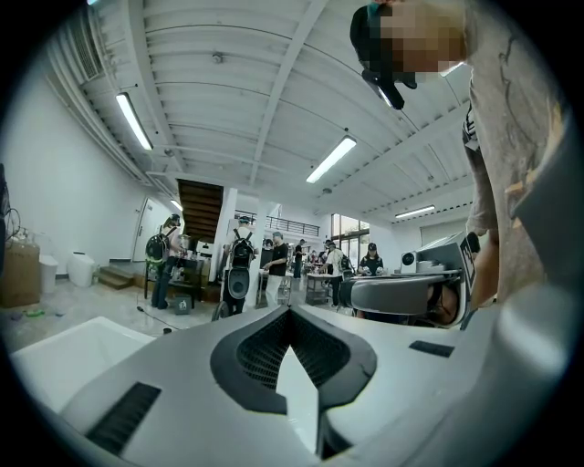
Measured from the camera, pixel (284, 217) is 16.7ft away.
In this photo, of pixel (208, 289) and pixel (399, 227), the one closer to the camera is pixel (208, 289).
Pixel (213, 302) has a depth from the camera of 8.1ft.
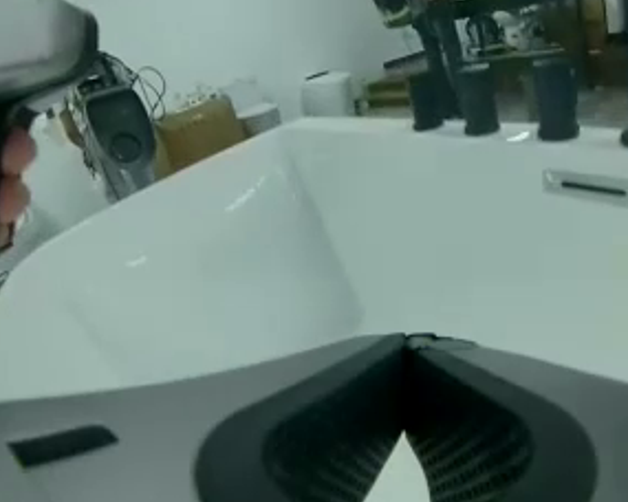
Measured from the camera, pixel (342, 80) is 9.4ft away.
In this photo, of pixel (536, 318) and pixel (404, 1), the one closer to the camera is pixel (536, 318).
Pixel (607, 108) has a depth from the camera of 4.5ft.
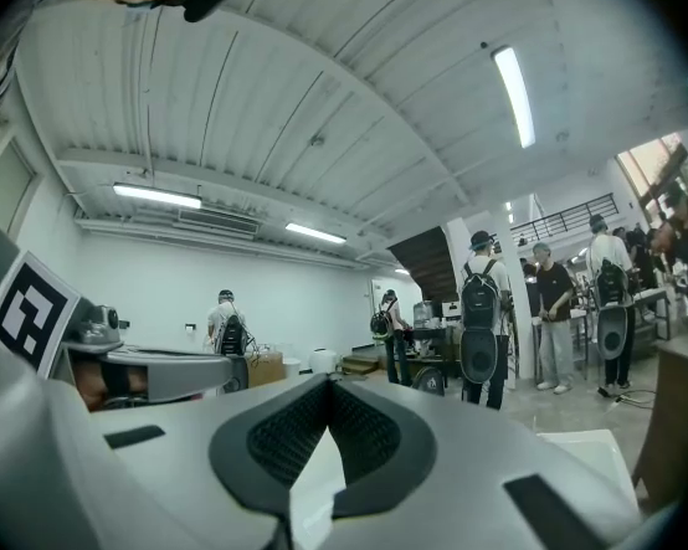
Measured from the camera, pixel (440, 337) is 8.2ft away.
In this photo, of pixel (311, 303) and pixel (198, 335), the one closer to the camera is pixel (198, 335).
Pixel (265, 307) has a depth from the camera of 11.3ft.
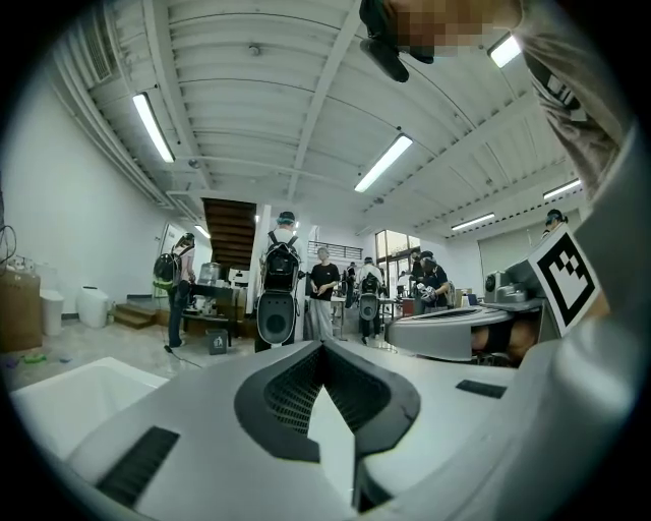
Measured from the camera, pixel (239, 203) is 10.5ft away.
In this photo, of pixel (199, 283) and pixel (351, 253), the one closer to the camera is pixel (199, 283).
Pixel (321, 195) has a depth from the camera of 10.4ft.
